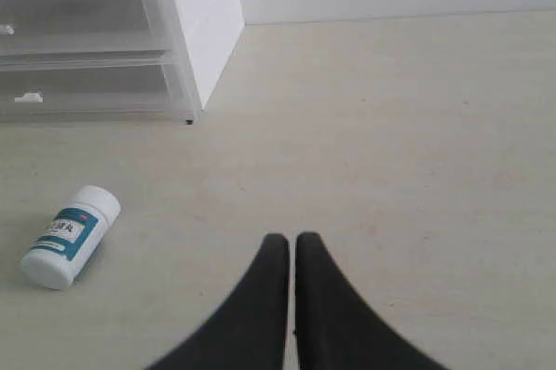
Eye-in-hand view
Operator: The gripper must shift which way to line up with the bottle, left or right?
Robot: left
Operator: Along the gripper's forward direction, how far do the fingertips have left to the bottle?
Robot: approximately 187 millimetres
